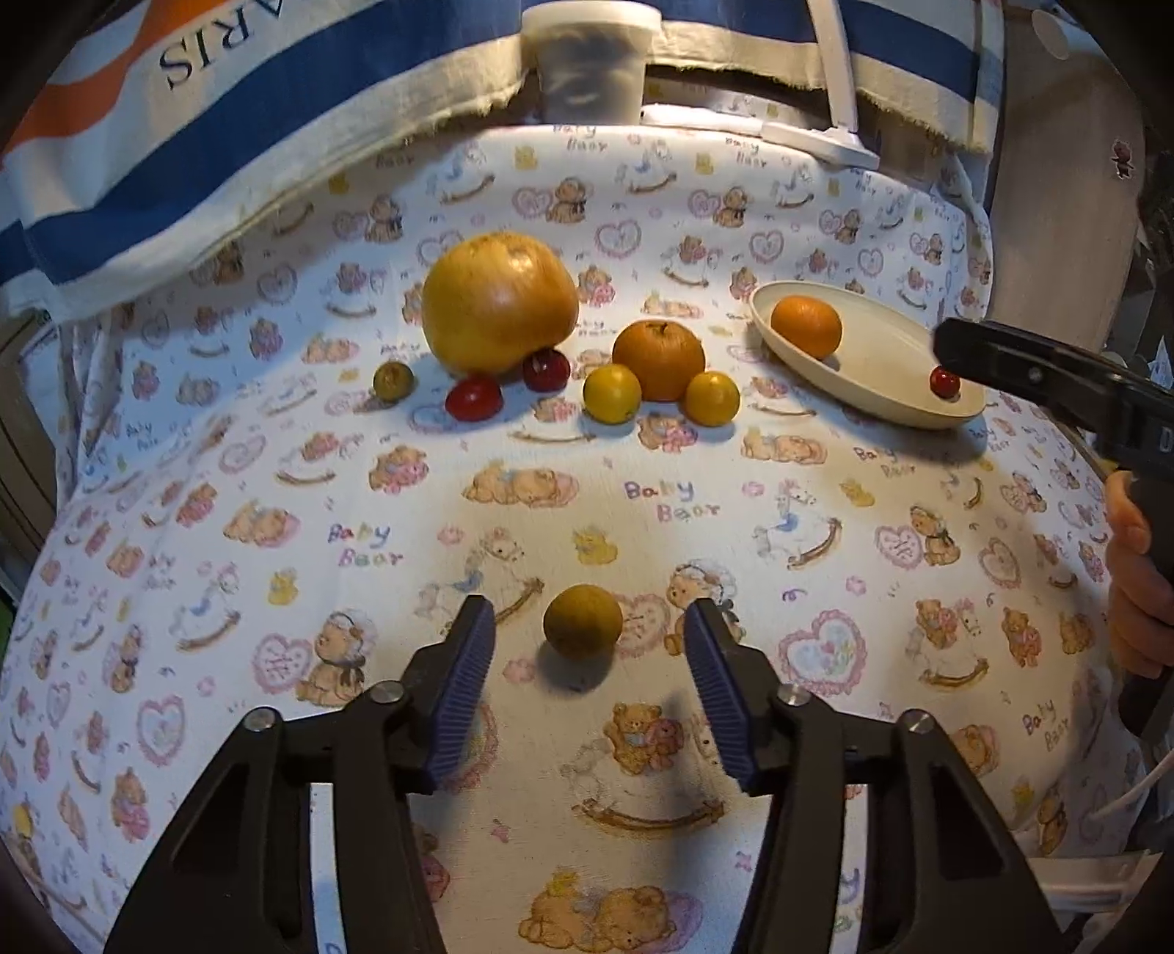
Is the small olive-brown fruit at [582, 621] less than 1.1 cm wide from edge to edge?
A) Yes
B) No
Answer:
B
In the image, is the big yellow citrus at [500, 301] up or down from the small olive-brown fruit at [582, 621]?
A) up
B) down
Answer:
A
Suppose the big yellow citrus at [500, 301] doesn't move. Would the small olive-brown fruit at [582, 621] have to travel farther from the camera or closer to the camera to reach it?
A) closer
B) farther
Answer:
B
